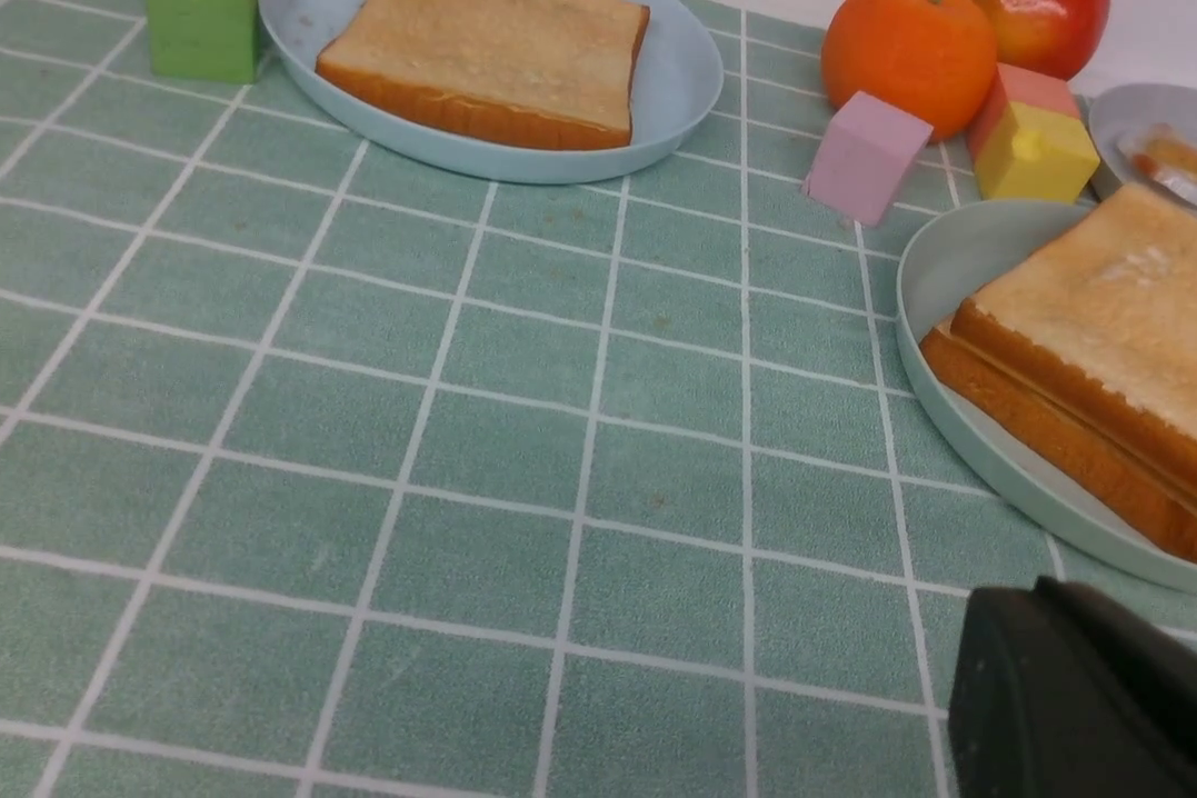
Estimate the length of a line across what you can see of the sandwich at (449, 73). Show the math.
Real span ≈ 12.3 cm
Edges: (317, 73), (632, 73)
Span in the image = 632 - 317 = 315 px
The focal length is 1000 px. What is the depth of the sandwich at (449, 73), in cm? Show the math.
Depth = focal length * real span / span in the image = 1000 * 12.3 / 315 = 39.0 cm
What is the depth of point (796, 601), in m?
0.283
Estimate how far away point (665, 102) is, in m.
0.447
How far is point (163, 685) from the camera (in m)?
0.223
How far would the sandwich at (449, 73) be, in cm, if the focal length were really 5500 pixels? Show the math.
Depth = focal length * real span / span in the image = 5500 * 12.3 / 315 = 214.8 cm
